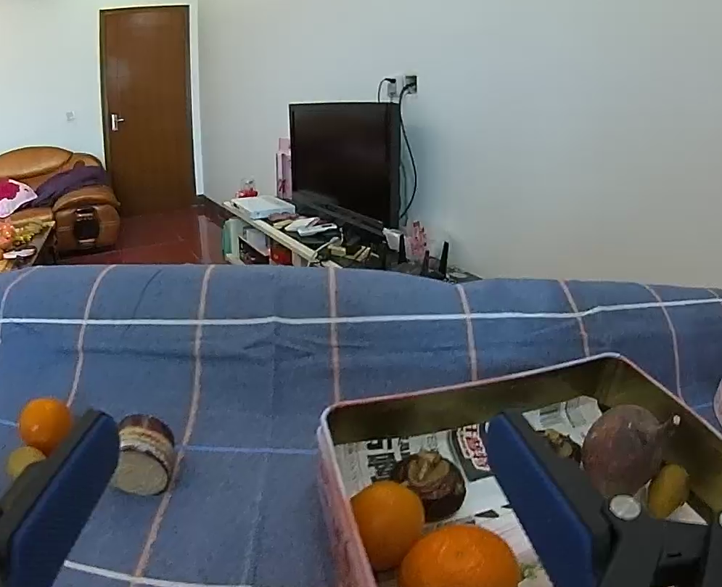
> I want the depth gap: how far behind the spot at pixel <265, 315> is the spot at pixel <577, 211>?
80.7 cm
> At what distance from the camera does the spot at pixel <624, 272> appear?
100.2 cm
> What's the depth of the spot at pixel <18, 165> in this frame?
275.8 cm
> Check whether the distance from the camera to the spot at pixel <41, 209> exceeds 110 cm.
Yes
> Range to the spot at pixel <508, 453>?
9.9 cm
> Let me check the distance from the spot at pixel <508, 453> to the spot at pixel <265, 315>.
21.5 cm
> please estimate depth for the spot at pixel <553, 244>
118.1 cm
